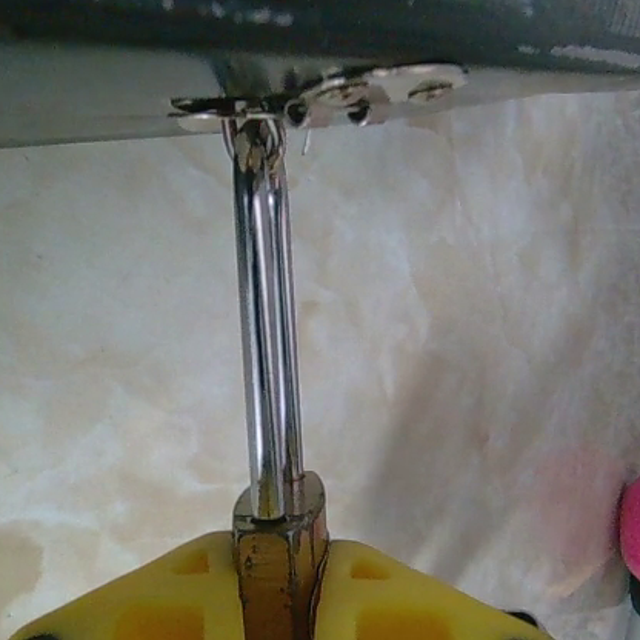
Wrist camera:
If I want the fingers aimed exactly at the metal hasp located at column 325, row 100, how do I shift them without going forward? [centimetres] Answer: 0.4 cm right, 6.8 cm up.
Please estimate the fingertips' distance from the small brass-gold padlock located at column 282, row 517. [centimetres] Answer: 1.9 cm.
